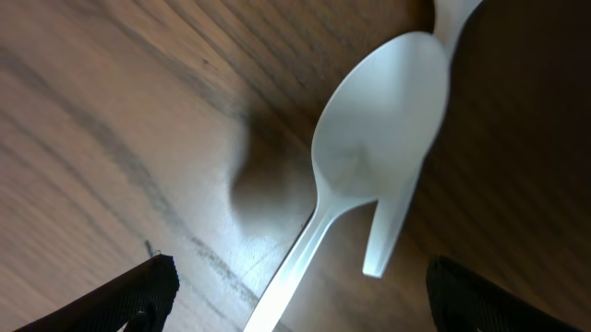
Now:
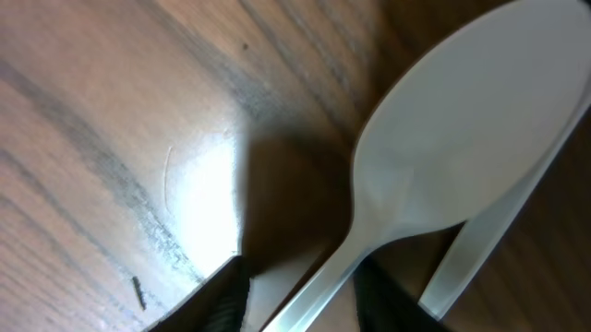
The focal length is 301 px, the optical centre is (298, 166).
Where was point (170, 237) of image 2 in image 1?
[168, 206]
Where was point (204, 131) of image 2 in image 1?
[184, 123]
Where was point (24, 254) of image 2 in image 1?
[70, 229]
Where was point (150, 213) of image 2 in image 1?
[153, 188]
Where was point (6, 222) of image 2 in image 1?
[58, 205]
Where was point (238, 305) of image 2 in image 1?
on the gripper
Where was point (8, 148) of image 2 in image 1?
[58, 150]
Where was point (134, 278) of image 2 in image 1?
[146, 241]
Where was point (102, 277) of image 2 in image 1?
[123, 242]
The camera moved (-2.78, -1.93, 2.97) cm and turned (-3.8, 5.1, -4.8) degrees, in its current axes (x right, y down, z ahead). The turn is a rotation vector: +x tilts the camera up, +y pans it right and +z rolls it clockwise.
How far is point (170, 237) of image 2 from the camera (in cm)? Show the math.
In image 1: (168, 206)
Lens distortion: small
Corrected for the turn = (168, 206) rotated by (3.8, -5.1, 4.8) degrees = (133, 175)
Shift in y = 175 - 237 = -62 px
Pixels from centre = 175 - 166 = 9 px
Depth = (focal length · move down - pixels from centre · move ahead) / shift = (301 · (-1.93) - 9 · 2.97) / (-62) = (-580.93 - 26.73) / (-62) = -607.66 / (-62) = 9.8 cm
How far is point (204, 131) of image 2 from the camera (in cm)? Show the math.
In image 1: (184, 123)
Lens distortion: small
Corrected for the turn = (184, 123) rotated by (3.8, -5.1, 4.8) degrees = (156, 89)
Shift in x = 156 - 204 = -48 px
Pixels from centre = 156 - 298 = -142 px
Depth = (focal length · move right - pixels from centre · move ahead) / shift = (301 · (-2.78) - (-142) · 2.97) / (-48) = (-836.78 - (-421.74)) / (-48) = -415.04 / (-48) = 8.6 cm
